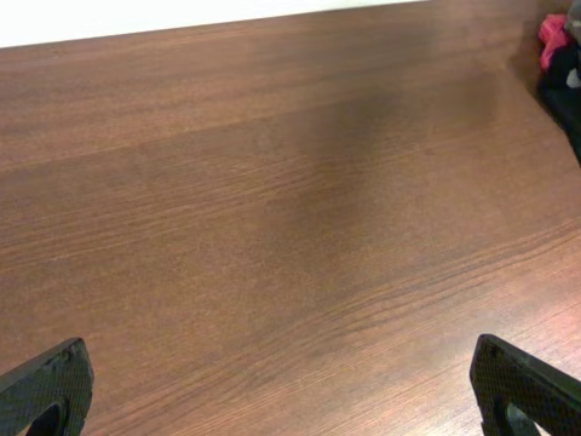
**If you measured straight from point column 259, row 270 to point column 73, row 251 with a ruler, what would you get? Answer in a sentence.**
The segment joining point column 259, row 270 and point column 73, row 251 has a length of 17.8 cm.

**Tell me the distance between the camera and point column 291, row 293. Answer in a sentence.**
The camera is separated from point column 291, row 293 by 40.4 cm.

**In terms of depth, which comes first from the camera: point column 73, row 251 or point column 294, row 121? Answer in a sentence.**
Comparing point column 73, row 251 and point column 294, row 121, the smaller distance from the camera belongs to point column 73, row 251.

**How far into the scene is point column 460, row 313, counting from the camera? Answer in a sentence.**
The camera depth at point column 460, row 313 is 44.6 cm.

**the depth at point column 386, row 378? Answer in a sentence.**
From the viewpoint of this photo, point column 386, row 378 is 39.9 cm away.

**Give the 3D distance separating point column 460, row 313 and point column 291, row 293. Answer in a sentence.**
The direct distance between point column 460, row 313 and point column 291, row 293 works out to 19.9 cm.

